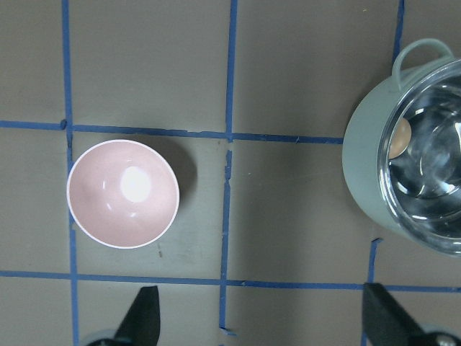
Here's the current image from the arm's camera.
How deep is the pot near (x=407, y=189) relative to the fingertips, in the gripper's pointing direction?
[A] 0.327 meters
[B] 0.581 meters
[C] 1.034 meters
A
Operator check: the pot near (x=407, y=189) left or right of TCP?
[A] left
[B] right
B
